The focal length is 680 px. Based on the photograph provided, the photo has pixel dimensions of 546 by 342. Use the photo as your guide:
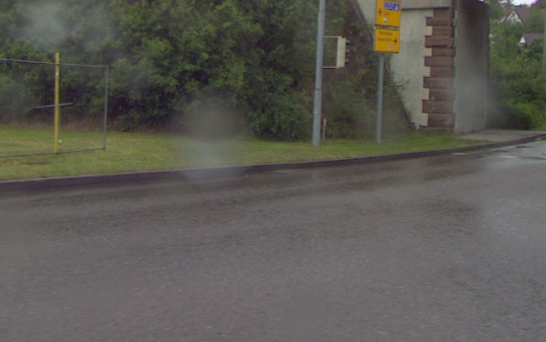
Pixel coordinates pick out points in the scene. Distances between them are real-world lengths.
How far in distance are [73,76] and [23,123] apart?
247cm

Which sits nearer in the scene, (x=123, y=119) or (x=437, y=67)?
(x=123, y=119)

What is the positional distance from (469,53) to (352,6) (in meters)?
6.77

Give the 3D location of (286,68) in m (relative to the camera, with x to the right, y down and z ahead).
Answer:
(0.41, -3.40, 23.87)

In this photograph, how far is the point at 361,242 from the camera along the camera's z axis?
7983 mm

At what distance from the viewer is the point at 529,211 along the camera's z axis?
1121 cm

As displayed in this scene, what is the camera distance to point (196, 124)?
21114 millimetres

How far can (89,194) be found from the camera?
11506mm

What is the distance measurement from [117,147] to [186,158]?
6.88 ft

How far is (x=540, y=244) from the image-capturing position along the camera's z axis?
28.3ft

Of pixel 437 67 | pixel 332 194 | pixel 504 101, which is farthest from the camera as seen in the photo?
pixel 504 101

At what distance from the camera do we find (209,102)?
2083 cm

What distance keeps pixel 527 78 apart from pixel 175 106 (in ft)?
95.1

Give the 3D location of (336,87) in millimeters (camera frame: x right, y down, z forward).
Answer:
(2152, -2877, 25193)

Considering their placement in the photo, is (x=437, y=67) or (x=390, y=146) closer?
(x=390, y=146)

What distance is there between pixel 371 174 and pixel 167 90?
7815 mm

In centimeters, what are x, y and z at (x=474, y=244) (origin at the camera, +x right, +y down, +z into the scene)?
(218, 76, 833)

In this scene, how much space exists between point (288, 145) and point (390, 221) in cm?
1030

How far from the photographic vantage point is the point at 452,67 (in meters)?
31.7

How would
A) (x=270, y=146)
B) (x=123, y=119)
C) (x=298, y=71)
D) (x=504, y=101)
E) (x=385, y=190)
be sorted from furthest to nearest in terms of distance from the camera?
(x=504, y=101) > (x=298, y=71) > (x=123, y=119) > (x=270, y=146) > (x=385, y=190)

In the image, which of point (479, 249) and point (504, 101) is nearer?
point (479, 249)

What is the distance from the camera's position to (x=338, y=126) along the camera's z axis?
1016 inches

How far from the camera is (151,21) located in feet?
68.9
